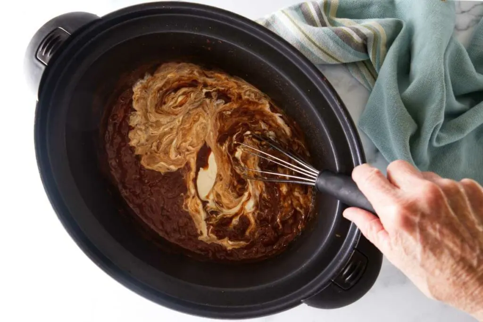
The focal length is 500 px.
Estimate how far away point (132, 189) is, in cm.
53.0
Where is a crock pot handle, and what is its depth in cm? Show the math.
Pixel: (51, 44)
Edge pixels: (26, 76), (76, 12)
Apparent size = √((76 − 26)² + (76 − 12)²) = 81 px
Actual size ≈ 7.1 cm
Depth = focal length × actual size / apparent size = 500 × 7.1 / 81 = 43.8 cm
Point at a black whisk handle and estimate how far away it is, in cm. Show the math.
Pixel: (342, 189)
Edge pixels: (319, 175), (375, 211)
Apparent size = √((375 − 319)² + (211 − 175)²) = 67 px
Actual size ≈ 5.4 cm
Depth = focal length × actual size / apparent size = 500 × 5.4 / 67 = 40.3 cm
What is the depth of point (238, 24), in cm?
42.8
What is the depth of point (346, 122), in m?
0.414
